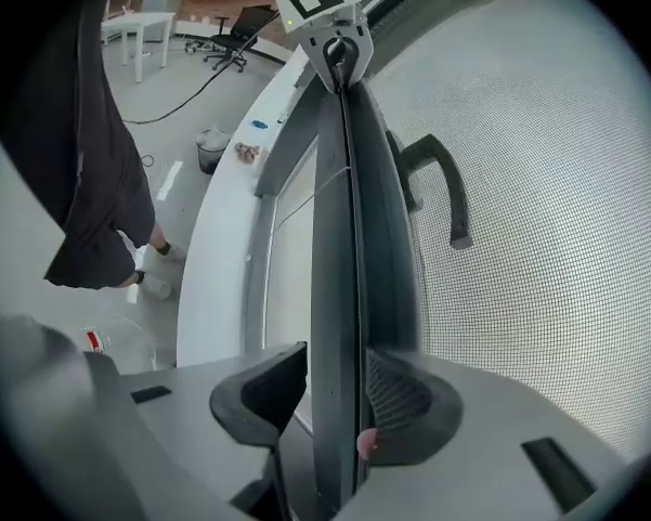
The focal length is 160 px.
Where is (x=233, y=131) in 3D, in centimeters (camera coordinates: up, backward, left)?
(90.1, -89.6, 65.0)

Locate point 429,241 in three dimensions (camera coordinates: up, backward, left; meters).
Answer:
(0.021, -0.152, -0.108)

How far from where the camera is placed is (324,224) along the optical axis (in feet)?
0.579

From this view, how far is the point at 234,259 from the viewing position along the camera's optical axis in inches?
27.67

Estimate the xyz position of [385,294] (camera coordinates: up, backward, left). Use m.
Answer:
(-0.026, -0.122, -0.047)

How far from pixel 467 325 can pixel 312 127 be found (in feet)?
2.120

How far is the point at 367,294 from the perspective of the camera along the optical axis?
127mm

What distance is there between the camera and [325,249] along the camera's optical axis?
0.542ft

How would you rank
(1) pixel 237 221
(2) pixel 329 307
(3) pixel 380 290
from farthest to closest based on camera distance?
1. (1) pixel 237 221
2. (2) pixel 329 307
3. (3) pixel 380 290

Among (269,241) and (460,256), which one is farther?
(269,241)

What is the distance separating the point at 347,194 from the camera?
148mm

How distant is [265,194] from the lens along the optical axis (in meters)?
0.794

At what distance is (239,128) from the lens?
0.847 meters

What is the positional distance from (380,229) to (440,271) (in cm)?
7.4

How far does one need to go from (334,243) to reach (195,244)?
2.462 ft

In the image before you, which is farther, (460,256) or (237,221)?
(237,221)

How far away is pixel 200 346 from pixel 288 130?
0.893 metres

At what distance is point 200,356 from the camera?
20.79 inches

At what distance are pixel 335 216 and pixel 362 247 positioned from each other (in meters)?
0.045

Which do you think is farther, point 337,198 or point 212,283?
point 212,283

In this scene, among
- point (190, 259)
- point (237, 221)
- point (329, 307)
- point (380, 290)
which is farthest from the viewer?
point (237, 221)

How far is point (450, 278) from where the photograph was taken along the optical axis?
0.431 feet

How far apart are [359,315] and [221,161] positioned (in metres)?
1.057
